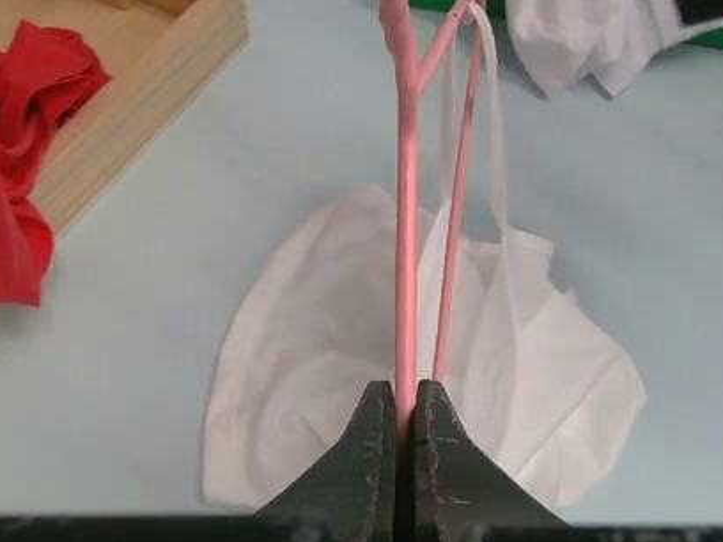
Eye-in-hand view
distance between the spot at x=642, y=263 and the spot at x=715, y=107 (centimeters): 18.2
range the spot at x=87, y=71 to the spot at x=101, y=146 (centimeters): 4.6
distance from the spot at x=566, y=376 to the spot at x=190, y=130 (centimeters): 31.5
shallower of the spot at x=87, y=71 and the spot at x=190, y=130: spot at x=87, y=71
